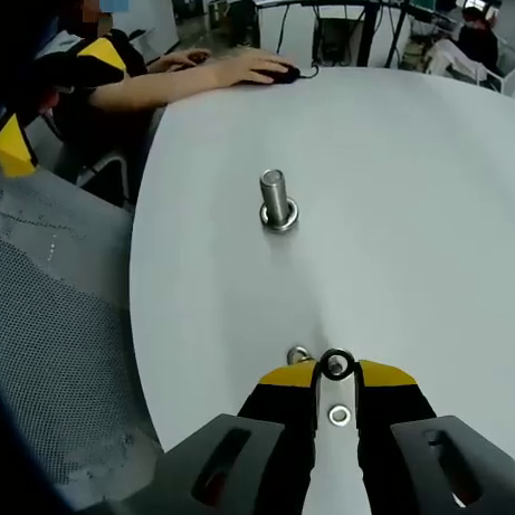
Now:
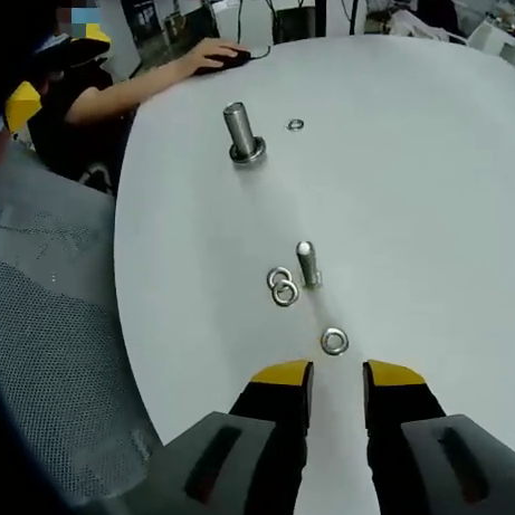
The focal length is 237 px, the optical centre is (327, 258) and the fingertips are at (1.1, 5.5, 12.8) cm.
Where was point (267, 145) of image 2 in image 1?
[299, 212]
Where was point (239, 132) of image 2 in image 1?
[274, 201]
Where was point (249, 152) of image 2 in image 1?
[281, 219]
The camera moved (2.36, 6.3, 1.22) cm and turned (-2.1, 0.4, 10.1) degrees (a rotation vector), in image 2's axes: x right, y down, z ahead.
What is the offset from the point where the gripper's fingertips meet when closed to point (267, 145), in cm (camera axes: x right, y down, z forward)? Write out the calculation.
Same point in image 1: (299, 212)
Lens distortion: too large to triangulate
Estimated depth ~ 22.2 cm
Right of the camera ~ -6.3 cm
Down from the camera ~ -11.8 cm
From the fingertips = (right, down, depth) - fingertips = (-6.3, -11.8, 22.2) - (1.1, 5.5, 12.8) = (-7.4, -17.3, 9.4) cm
Between the fingers? no
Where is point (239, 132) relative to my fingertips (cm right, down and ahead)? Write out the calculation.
Same point in image 1: (274, 201)
Lens distortion: too large to triangulate
Estimated depth ~ 17.1 cm
Right of the camera ~ -7.5 cm
Down from the camera ~ -10.7 cm
From the fingertips = (right, down, depth) - fingertips = (-7.5, -10.7, 17.1) - (1.1, 5.5, 12.8) = (-8.6, -16.2, 4.3) cm
Between the fingers? no
